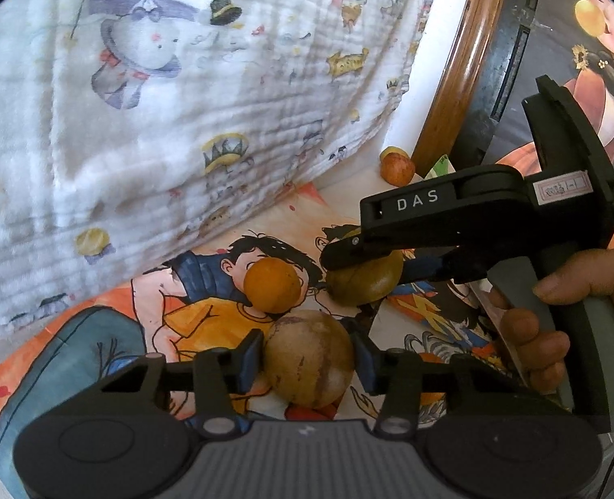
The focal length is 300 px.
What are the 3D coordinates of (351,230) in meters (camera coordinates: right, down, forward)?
(0.049, -0.021, 0.328)

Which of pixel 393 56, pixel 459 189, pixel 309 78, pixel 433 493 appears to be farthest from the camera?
pixel 393 56

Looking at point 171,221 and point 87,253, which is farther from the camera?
point 171,221

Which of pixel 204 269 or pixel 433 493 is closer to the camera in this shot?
pixel 433 493

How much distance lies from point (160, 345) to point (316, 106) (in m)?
0.189

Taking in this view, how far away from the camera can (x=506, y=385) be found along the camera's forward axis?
6.8 cm

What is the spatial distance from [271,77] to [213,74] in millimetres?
44

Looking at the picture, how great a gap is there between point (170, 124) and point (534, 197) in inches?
6.34

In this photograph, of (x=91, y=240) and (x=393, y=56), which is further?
(x=393, y=56)

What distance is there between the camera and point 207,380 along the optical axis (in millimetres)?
77

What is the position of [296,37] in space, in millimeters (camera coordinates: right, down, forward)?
(-6, -122, 142)

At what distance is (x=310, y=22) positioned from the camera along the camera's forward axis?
0.142 metres

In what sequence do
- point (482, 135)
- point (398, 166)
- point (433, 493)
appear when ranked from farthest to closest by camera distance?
point (482, 135) > point (398, 166) > point (433, 493)

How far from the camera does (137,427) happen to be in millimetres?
50

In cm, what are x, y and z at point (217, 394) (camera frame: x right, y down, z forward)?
(-2.4, 3.8, 7.0)

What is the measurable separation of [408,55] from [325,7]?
278 mm

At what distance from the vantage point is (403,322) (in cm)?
21.3

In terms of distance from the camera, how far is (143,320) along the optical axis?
0.488 feet

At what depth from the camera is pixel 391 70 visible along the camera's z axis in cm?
32.9

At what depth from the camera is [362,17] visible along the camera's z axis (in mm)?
184

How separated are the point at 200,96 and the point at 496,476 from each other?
157 millimetres

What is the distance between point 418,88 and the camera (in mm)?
543

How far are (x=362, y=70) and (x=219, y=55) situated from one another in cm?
17.5
